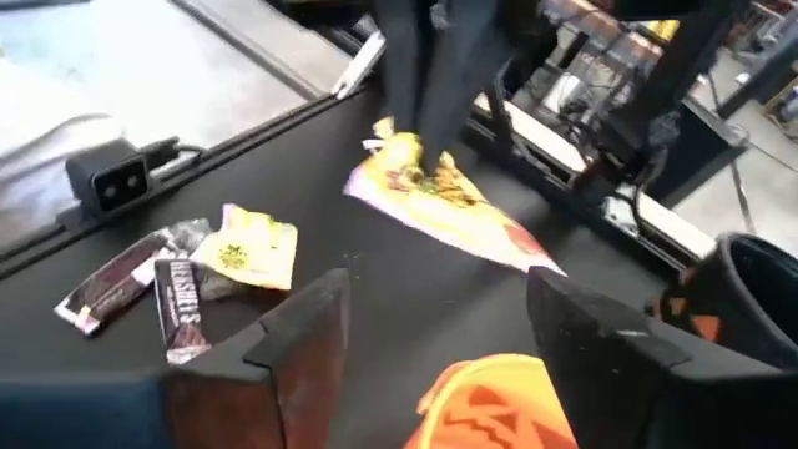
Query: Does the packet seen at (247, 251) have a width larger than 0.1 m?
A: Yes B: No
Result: B
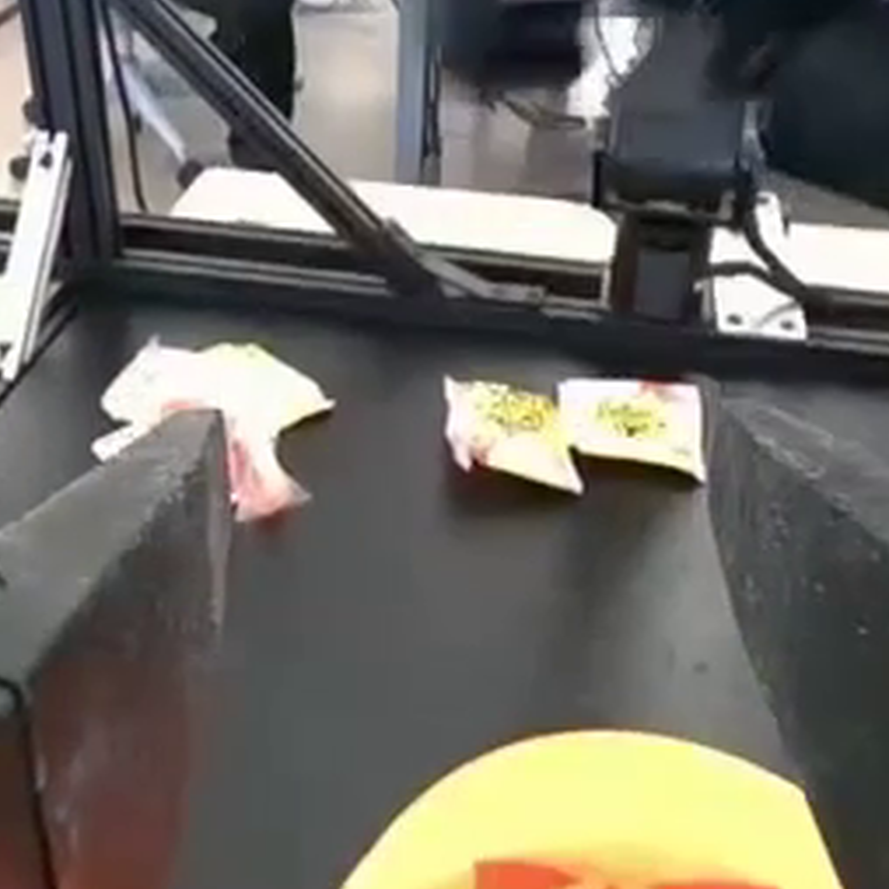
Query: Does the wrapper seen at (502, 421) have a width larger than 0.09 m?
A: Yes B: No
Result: B
